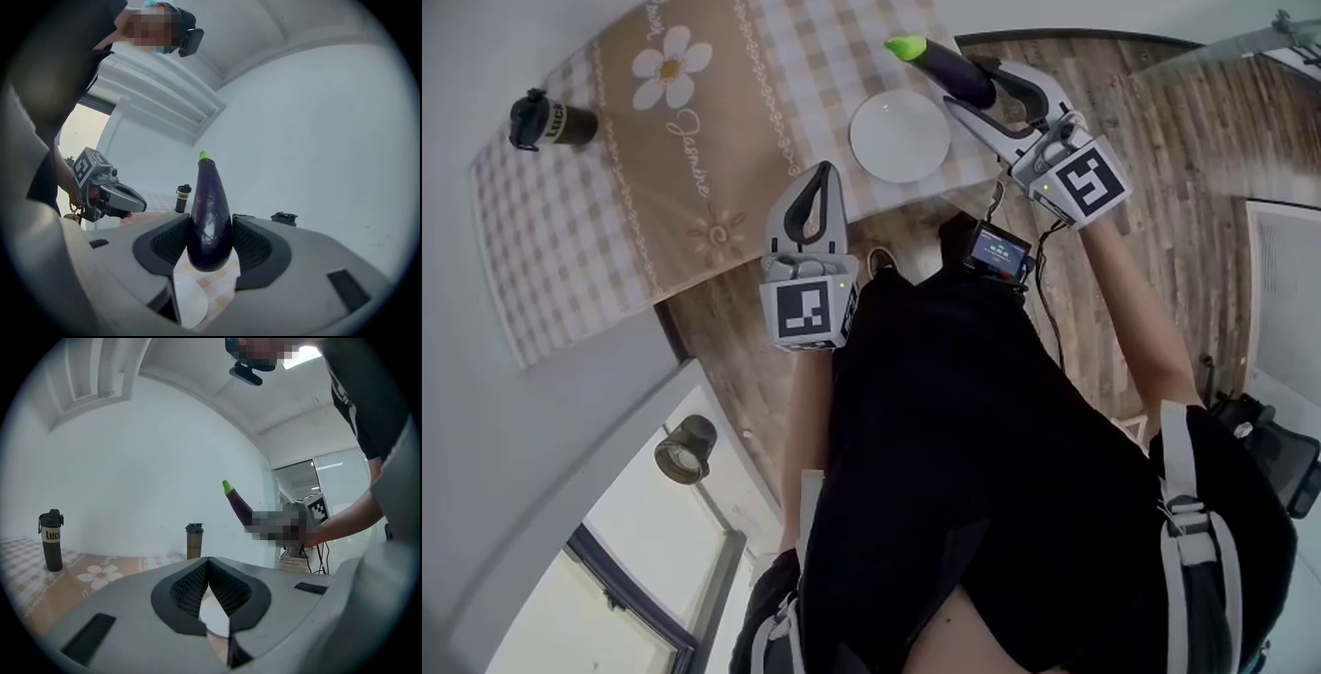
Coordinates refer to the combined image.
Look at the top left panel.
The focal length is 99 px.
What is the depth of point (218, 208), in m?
0.104
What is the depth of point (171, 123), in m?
1.185
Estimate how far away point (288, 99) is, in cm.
51.6
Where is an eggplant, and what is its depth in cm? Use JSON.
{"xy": [209, 210], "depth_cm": 10.2}
